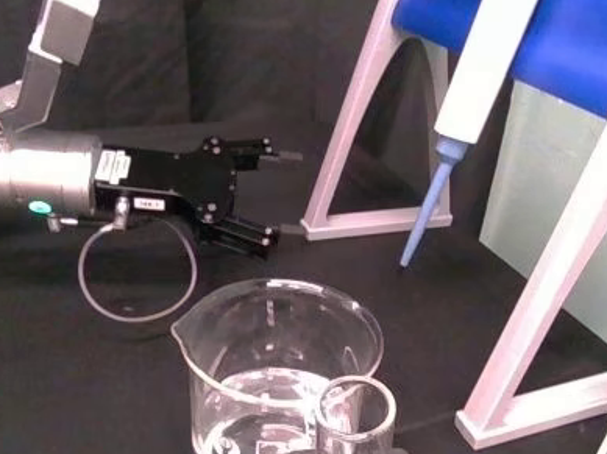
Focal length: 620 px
nearer the camera? the surface at <244, 7> or the surface at <553, 292> Answer: The surface at <553, 292>
What's the distance from my viewpoint to the surface at <16, 216>? Answer: 59.7 centimeters
Is distance camera to the surface at <46, 194> smaller than 32 centimeters? Answer: No
Does the surface at <448, 442> or the surface at <585, 127> sit farther from the camera? Answer: The surface at <585, 127>
Find the distance between the surface at <462, 258> and the camera. Answer: 60.2 centimeters
Judging from the image, how far is the surface at <448, 442> from the surface at <16, 216>? Answer: 45.3 centimeters
Kindly provide the distance between the surface at <46, 194> and the surface at <462, 258>. Answer: 38.2 centimeters
Straight-line distance, the surface at <585, 127> to the surface at <244, 7>? Answer: 48.2 centimeters
